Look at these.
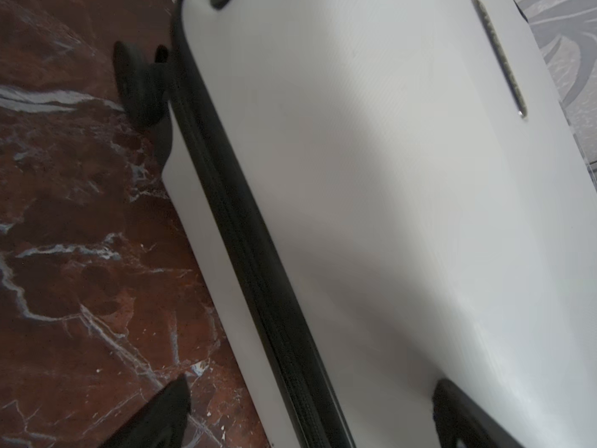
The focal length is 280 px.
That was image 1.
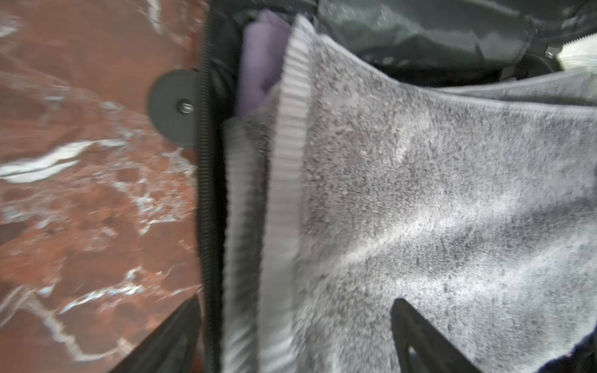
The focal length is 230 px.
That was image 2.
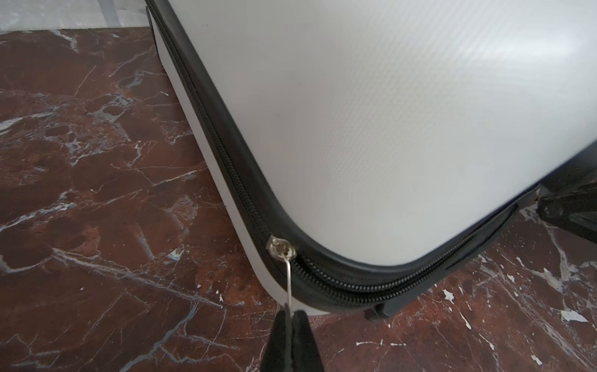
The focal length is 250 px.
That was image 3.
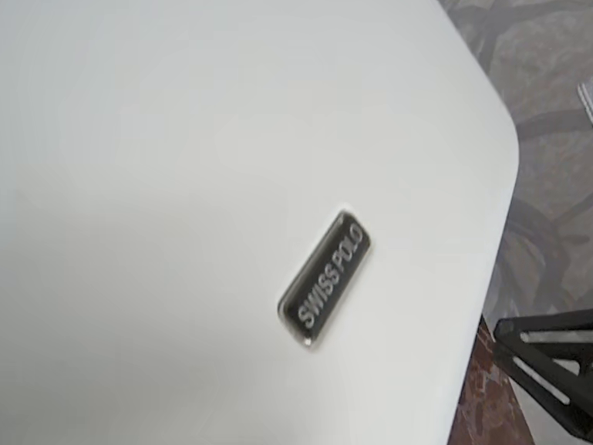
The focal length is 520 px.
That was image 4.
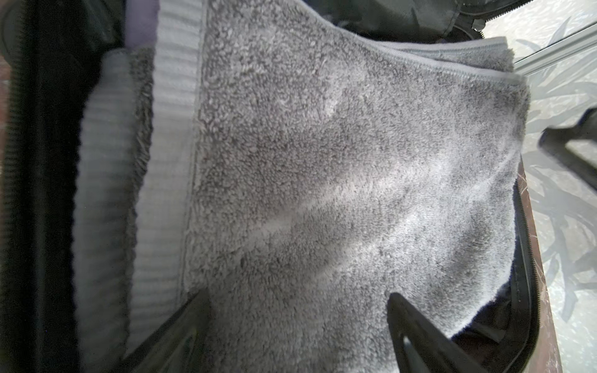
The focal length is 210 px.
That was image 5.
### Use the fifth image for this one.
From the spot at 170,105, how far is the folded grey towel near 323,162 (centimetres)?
7.0

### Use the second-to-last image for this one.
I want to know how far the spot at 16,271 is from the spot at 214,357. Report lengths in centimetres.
5.0

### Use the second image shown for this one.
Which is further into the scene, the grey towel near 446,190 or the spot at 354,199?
grey towel near 446,190

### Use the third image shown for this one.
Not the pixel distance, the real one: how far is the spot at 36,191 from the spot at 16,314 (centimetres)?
9.9

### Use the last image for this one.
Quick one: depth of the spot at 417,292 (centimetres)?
13.6

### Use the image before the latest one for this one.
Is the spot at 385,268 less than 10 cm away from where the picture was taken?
no

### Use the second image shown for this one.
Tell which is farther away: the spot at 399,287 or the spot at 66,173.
spot at 66,173

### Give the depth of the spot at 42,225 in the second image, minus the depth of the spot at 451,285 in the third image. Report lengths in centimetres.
-6.4

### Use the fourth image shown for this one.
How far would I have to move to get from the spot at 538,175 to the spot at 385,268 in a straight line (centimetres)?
58.8

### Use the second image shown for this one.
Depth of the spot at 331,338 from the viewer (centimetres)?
12.7

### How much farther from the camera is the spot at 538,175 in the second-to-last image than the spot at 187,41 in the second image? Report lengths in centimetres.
46.8

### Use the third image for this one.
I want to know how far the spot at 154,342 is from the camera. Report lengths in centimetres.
17.6

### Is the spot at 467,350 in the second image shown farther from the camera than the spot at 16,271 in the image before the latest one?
yes

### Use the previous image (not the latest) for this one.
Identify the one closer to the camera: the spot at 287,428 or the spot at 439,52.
spot at 287,428

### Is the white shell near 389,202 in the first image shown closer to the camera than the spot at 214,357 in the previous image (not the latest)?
yes

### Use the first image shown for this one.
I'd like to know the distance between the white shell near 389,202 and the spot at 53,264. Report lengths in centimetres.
22.8

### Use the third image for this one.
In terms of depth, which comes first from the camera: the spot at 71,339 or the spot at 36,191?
spot at 71,339

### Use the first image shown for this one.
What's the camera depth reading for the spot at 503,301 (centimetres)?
8.9

